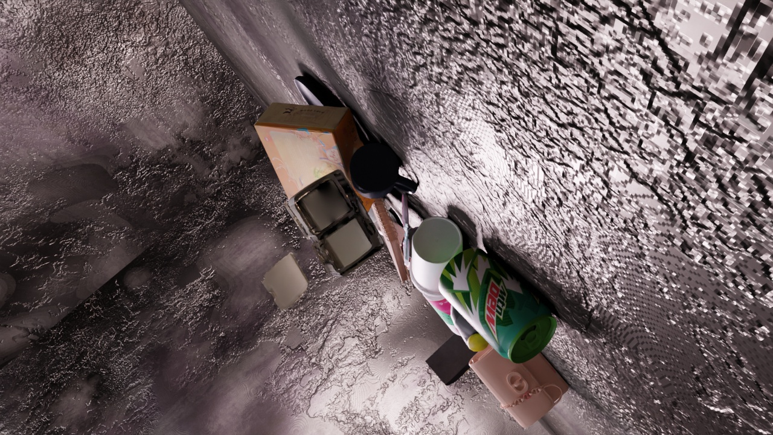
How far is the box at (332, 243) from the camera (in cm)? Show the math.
Edge pixels: (262, 281), (369, 217)
Actual span across the line of sight ≈ 19.1 cm
Span in pixels = √((369 - 262)² + (281 - 217)²) = 125 px
Focal length ≈ 550 px
Depth = focal length × actual span / span in pixels = 550 × 19.1 / 125 = 84.0 cm
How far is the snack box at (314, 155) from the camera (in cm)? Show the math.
Edge pixels: (262, 144), (362, 144)
Actual span across the line of sight ≈ 16.6 cm
Span in pixels = 362 - 262 = 100 px
Depth = focal length × actual span / span in pixels = 550 × 16.6 / 100 = 91.3 cm
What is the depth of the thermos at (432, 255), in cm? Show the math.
Edge pixels: (451, 220), (416, 283)
Actual span across the line of sight ≈ 11.5 cm
Span in pixels = √((451 - 416)² + (283 - 220)²) = 72 px
Depth = focal length × actual span / span in pixels = 550 × 11.5 / 72 = 87.8 cm
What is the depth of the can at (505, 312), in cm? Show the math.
Edge pixels: (447, 262), (543, 348)
Actual span across the line of sight ≈ 16.5 cm
Span in pixels = √((543 - 447)² + (348 - 262)²) = 129 px
Depth = focal length × actual span / span in pixels = 550 × 16.5 / 129 = 70.3 cm
